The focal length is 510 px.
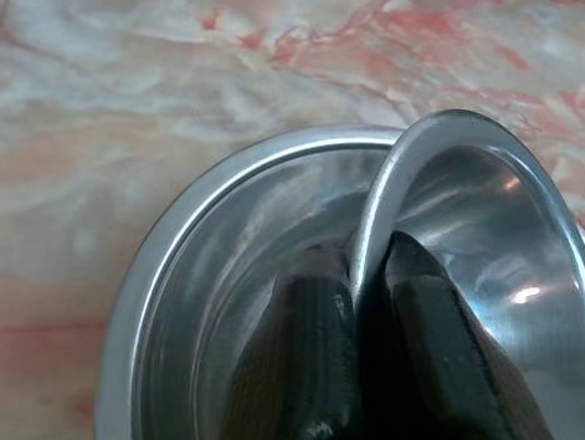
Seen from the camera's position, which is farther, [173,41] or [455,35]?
[455,35]

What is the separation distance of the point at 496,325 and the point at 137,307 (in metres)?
0.110

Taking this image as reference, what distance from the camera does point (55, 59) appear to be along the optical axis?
0.219 metres

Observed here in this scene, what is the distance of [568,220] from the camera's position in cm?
15.6

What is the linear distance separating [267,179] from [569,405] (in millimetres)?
118

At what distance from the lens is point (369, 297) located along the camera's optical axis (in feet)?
0.259

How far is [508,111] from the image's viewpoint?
0.288m

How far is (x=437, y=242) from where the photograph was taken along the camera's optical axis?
0.149 meters

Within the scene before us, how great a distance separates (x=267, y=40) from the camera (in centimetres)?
26.5

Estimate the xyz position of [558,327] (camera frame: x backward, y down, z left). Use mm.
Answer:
(-158, 35, -86)

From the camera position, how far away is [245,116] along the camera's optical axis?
22.9 cm

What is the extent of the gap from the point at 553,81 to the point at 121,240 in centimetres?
28.9

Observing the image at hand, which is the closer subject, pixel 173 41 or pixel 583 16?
pixel 173 41

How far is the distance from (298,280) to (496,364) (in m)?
0.028

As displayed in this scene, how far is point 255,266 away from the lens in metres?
0.172

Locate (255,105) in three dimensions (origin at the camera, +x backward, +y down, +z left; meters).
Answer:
(-0.235, -0.053, 0.017)

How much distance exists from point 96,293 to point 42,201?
42 mm

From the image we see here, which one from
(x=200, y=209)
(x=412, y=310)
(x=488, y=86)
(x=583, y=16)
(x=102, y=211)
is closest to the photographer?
(x=412, y=310)

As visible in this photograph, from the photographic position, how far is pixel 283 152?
15.9 cm

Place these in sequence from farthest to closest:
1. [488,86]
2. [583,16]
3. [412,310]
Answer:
[583,16] > [488,86] > [412,310]

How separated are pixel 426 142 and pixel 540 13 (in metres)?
0.342

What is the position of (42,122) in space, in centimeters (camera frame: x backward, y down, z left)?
(-19.9, -3.8, 9.7)

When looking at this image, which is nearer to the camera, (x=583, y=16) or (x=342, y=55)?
(x=342, y=55)
